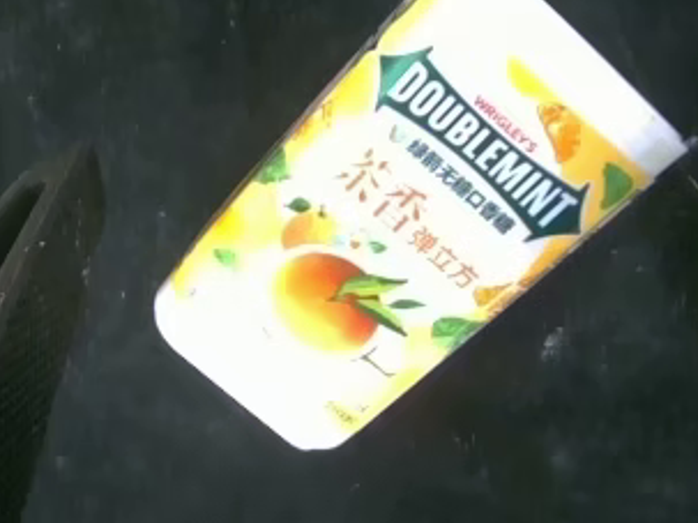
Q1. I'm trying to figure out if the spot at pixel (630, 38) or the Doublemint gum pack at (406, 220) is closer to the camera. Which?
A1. The Doublemint gum pack at (406, 220)

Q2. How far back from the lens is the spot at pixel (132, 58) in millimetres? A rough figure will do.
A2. 145 millimeters

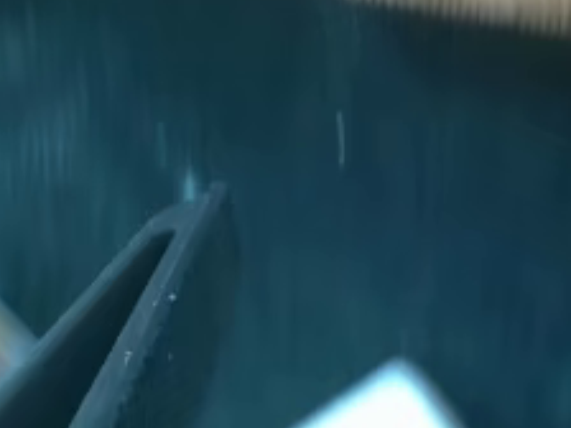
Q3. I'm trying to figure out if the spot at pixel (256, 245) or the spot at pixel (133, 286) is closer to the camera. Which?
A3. The spot at pixel (133, 286)

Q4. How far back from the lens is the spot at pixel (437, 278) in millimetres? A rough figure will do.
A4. 231 millimeters

